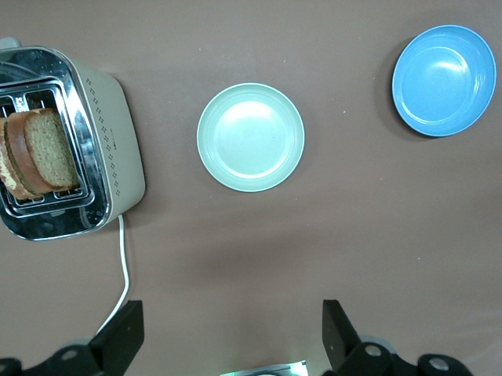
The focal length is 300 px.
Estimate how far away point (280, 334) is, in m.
0.663
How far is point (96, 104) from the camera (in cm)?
42.0
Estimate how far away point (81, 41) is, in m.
0.539
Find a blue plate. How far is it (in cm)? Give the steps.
Pixel: (443, 81)
Opposite edges: (444, 25), (444, 136)
Size in the image = 136 - 25 = 111 px
Physical size ~ 20.0 cm
Distance = focal length * physical size / size in the image = 300 * 20.0 / 111 = 54.1 cm
